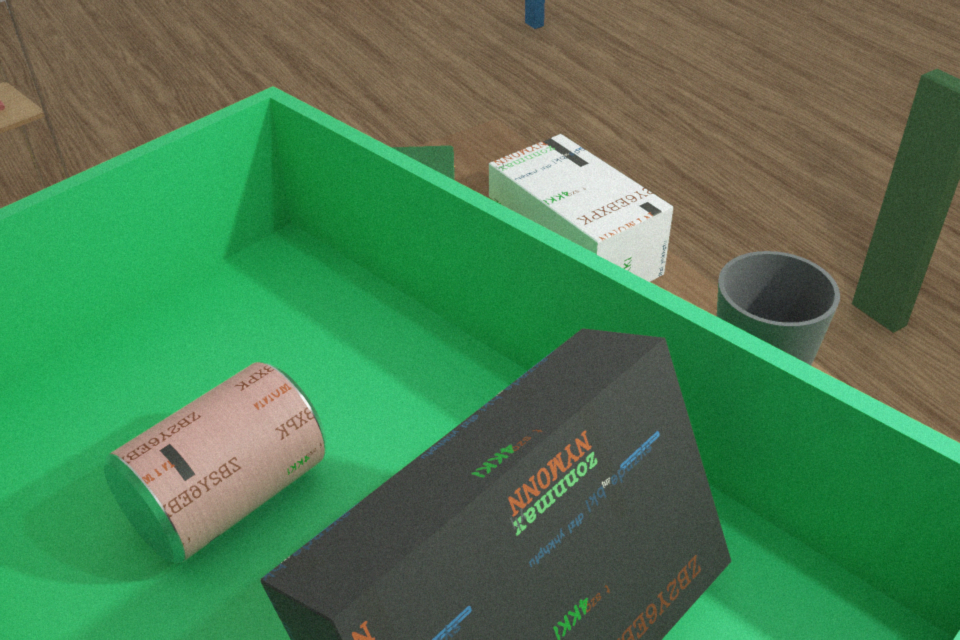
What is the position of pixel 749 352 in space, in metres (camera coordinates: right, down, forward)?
(0.146, 0.018, 0.539)

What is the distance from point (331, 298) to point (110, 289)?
0.161 metres

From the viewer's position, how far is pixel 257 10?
3231 mm

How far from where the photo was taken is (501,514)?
0.432 m

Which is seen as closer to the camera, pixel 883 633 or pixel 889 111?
pixel 883 633

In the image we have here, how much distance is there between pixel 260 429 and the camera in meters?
0.571

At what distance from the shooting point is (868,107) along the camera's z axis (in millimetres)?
2707

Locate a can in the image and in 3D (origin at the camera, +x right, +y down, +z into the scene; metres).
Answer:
[216,460], at (-0.147, 0.078, 0.554)

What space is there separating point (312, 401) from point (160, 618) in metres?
0.178

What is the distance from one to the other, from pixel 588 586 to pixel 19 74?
2943 millimetres

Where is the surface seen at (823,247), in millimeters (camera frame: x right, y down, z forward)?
(772, -163, 2239)

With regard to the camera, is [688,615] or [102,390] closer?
[688,615]

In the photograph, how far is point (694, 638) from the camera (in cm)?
54.0

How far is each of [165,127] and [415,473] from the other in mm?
2437

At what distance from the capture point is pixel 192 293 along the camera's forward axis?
2.518ft

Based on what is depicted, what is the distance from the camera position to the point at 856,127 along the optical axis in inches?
103.51

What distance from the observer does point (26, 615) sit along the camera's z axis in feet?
1.824

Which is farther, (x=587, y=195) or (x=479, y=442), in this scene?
(x=587, y=195)
